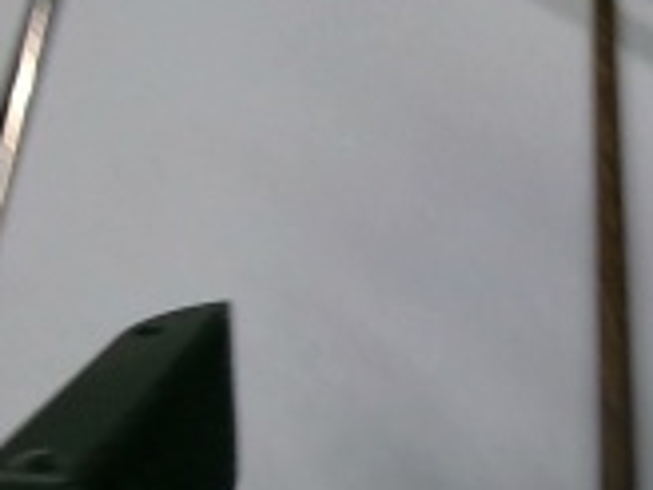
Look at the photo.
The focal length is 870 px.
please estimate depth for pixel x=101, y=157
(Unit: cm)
Estimated at 19.1 centimetres.
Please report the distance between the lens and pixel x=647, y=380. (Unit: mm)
Pixel x=647, y=380 sits about 138 millimetres away.
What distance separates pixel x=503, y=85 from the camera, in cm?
17.7 centimetres or so.
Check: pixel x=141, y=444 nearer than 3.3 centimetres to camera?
No.
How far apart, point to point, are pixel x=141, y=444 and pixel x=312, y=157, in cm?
About 11.0 centimetres apart.
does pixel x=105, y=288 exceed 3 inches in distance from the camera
Yes.
